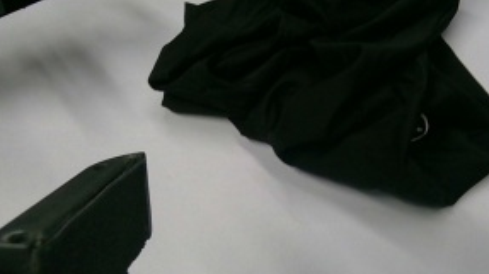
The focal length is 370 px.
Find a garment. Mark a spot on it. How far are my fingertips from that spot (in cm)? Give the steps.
Where the fingertips would meet: pixel (321, 157), depth ≈ 11.2 cm
Garment: pixel (350, 67), depth ≈ 20.6 cm
Ahead = object depth − fingertip depth = 20.6 − 11.2 = 9.4 cm
Right of the fingertips ≈ 2.3 cm
Down from the fingertips ≈ -4.5 cm
Total distance = √(ahead² + right² + down²) = √(9.4² + 2.3² + (-4.5)²) = 10.7 cm
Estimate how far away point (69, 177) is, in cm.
25.8
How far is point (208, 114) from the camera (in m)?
0.277
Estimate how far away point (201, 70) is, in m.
0.247
